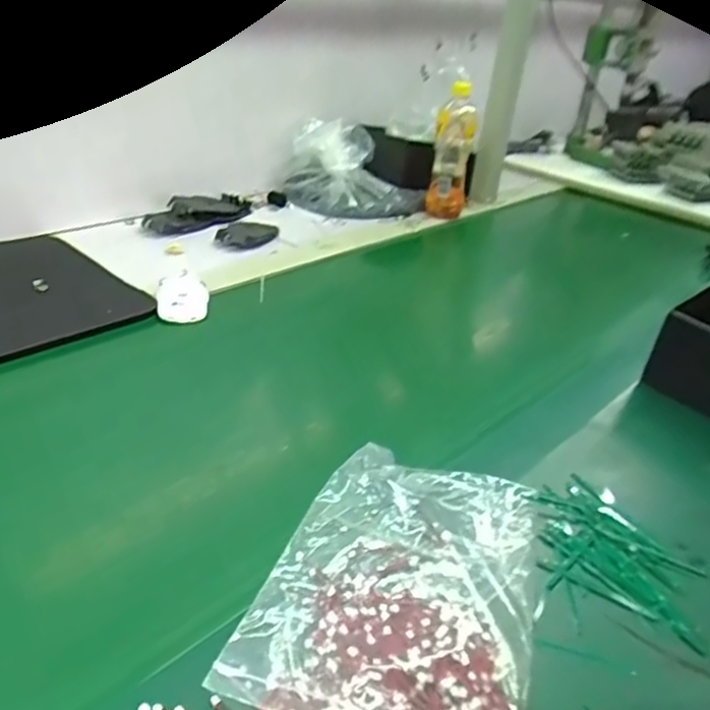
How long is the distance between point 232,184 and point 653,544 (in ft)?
2.837

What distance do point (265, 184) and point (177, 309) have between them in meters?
0.459

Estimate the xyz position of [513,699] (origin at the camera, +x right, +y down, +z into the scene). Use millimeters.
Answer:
(93, 203, 379)

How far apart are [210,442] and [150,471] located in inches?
2.68

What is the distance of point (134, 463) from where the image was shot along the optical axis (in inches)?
26.59

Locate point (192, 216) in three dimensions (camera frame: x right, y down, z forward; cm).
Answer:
(-26.0, -22.3, 103.3)

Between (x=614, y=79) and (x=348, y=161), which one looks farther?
(x=614, y=79)

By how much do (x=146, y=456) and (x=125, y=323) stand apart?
0.151 metres

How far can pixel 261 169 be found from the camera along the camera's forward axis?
3.691ft

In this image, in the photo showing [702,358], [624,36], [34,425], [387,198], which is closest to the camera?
[34,425]

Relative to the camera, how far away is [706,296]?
0.821m

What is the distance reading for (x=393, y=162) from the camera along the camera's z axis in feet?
4.051

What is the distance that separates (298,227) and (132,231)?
0.256m

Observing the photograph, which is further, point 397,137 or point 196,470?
point 397,137

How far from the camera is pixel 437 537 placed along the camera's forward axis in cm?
47.1

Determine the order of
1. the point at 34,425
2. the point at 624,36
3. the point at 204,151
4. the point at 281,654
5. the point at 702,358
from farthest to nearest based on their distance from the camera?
the point at 624,36 > the point at 204,151 > the point at 702,358 > the point at 34,425 > the point at 281,654

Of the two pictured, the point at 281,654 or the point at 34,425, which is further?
the point at 34,425

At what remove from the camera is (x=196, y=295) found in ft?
2.537

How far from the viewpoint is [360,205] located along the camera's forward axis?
1.110 metres

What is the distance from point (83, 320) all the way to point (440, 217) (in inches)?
26.23

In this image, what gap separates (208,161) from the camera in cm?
105.2

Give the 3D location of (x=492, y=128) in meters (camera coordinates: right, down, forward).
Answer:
(0.245, -0.402, 1.145)

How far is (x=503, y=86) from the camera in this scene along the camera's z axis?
3.616ft
